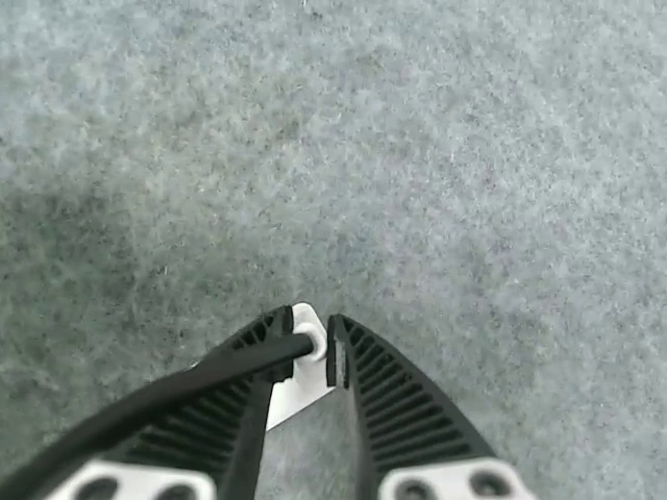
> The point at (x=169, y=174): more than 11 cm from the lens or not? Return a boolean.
true
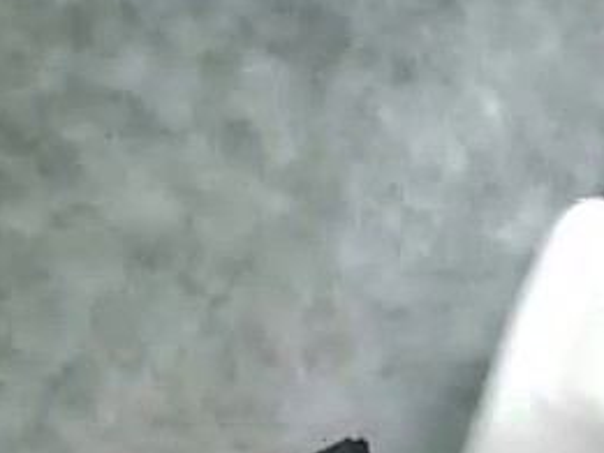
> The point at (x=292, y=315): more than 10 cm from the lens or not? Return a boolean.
true
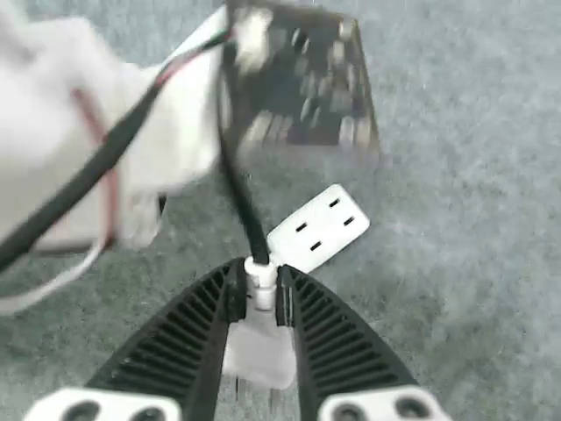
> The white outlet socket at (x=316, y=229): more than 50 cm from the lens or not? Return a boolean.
false
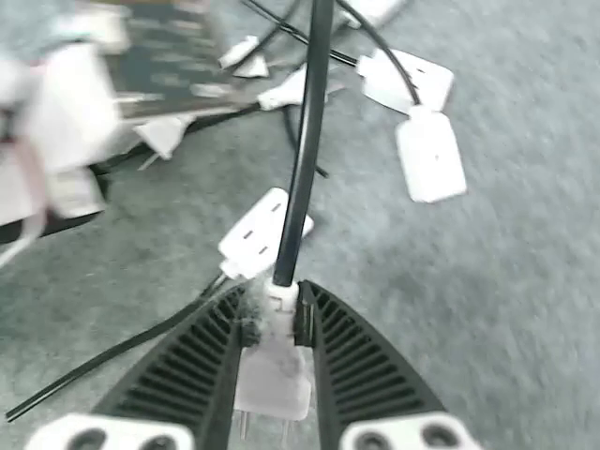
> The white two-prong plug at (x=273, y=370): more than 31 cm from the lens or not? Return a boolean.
false
